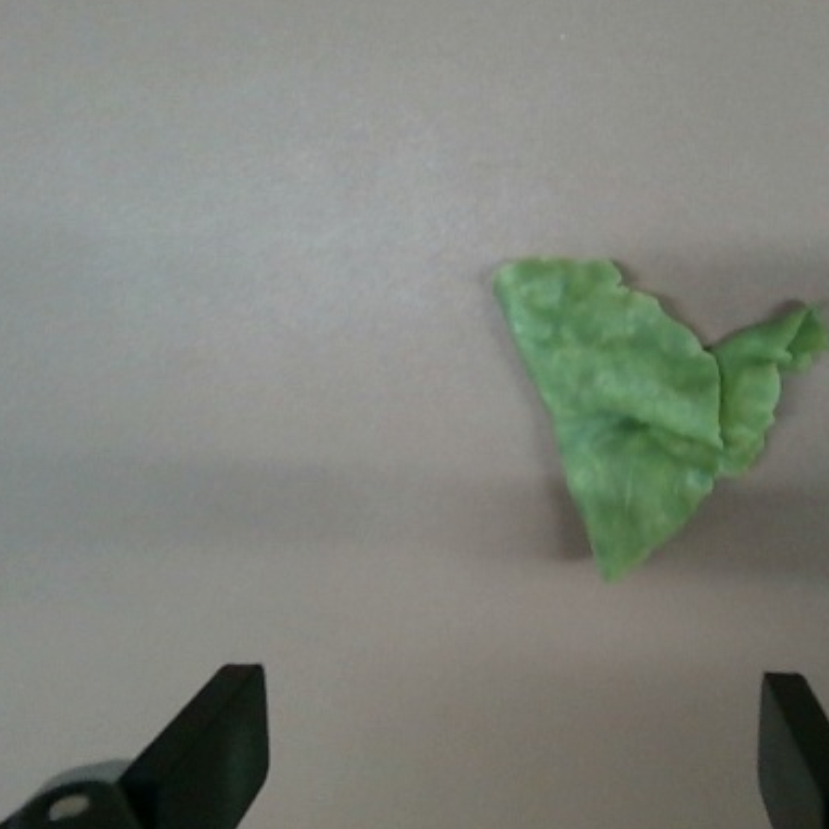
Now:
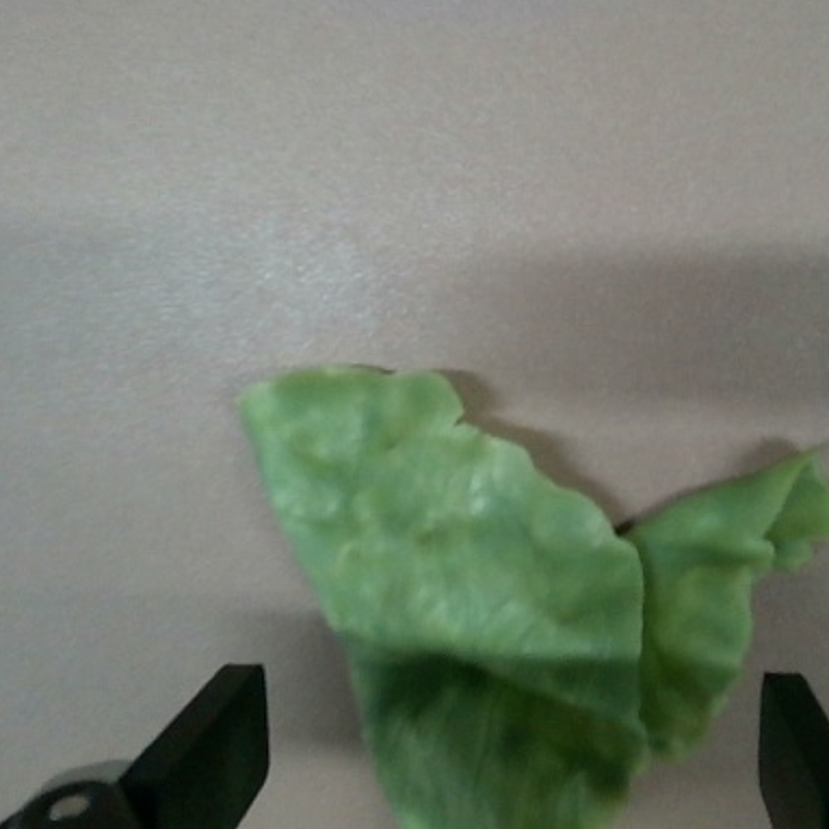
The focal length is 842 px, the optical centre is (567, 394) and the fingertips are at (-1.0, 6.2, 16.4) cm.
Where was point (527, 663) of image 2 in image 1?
[659, 412]
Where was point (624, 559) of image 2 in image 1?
[708, 362]
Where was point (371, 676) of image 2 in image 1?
[569, 427]
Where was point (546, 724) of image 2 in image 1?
[669, 445]
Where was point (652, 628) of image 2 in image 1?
[725, 396]
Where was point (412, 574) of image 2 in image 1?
[595, 366]
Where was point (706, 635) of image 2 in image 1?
[754, 397]
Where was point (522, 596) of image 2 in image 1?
[655, 376]
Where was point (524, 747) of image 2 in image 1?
[658, 458]
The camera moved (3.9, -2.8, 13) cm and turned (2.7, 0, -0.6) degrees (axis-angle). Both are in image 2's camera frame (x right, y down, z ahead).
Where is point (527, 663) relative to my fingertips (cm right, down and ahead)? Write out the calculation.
Match in image 1: (659, 412)
Lens distortion: small
Without the rotation = (659, 412) rotated by (-2.7, 0, 0.6) degrees = (659, 453)
Disparity in y = 453 - 663 = -210 px
Pixels from centre = 453 - 394 = 59 px
Depth = (focal length * move down - pixels from centre * move ahead) / disparity = (842 * (-2.8) - 59 * 13) / (-210) = (-2357.6 - 767) / (-210) = -3124.6 / (-210) = 14.9 cm
Right of the camera = (x - centre x) * depth / focal length = (527 - 567) * 14.9 / 842 = -0.7 cm
Down from the camera = (y - centre y) * depth / focal length = (663 - 394) * 14.9 / 842 = 4.8 cm
From the fingertips = (right, down, depth) - fingertips = (-0.7, 4.8, 14.9) - (-1.0, 6.2, 16.4) = (0.3, -1.4, -1.5) cm
Between the fingers? maybe
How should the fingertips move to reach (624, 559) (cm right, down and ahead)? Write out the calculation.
Match in image 1: (708, 362)
Lens distortion: small
Without the rotation = (708, 362) rotated by (-2.7, 0, 0.6) degrees = (708, 403)
Disparity in y = 403 - 559 = -156 px
Pixels from centre = 403 - 394 = 9 px
Depth = (focal length * move down - pixels from centre * move ahead) / disparity = (842 * (-2.8) - 9 * 13) / (-156) = (-2357.6 - 117) / (-156) = -2474.6 / (-156) = 15.9 cm
Right of the camera = (x - centre x) * depth / focal length = (624 - 567) * 15.9 / 842 = 1.1 cm
Down from the camera = (y - centre y) * depth / focal length = (559 - 394) * 15.9 / 842 = 3.1 cm
From the fingertips = (right, down, depth) - fingertips = (1.1, 3.1, 15.9) - (-1.0, 6.2, 16.4) = (2.1, -3.1, -0.5) cm
Between the fingers? no
